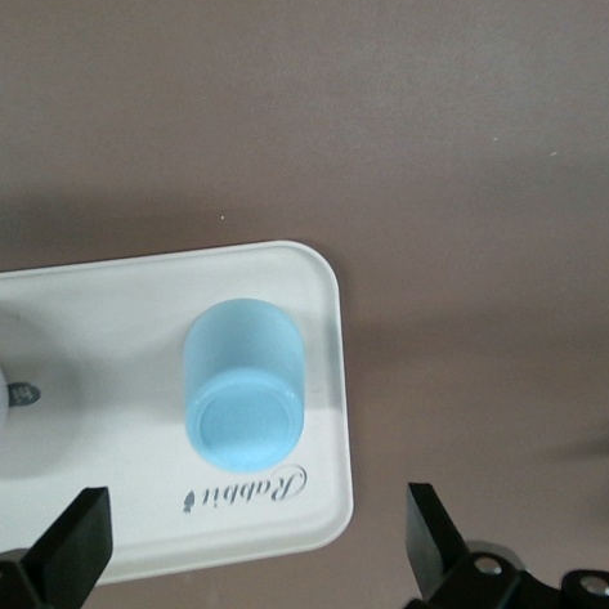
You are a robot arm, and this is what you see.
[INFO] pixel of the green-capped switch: No green-capped switch visible.
[INFO] cream tray pixel: (121,538)
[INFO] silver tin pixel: No silver tin in view.
[INFO] light blue cup position in the image: (243,402)
